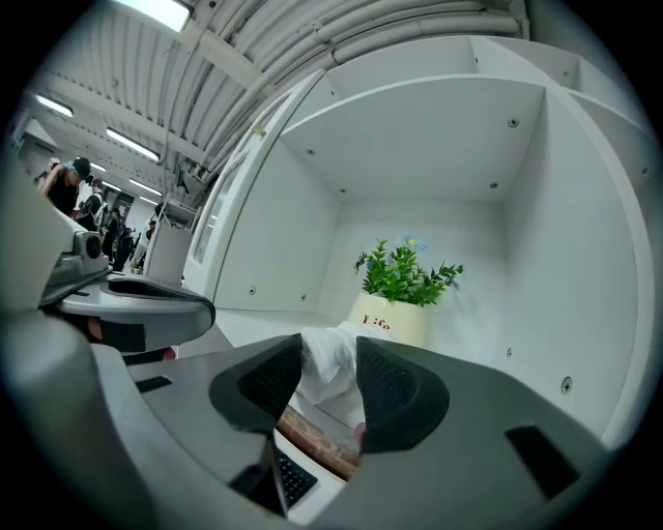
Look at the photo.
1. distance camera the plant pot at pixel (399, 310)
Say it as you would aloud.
Eight inches
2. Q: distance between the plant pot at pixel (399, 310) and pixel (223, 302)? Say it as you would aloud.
Ten inches
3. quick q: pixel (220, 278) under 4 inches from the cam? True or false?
False
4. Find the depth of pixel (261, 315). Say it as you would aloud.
Nine inches
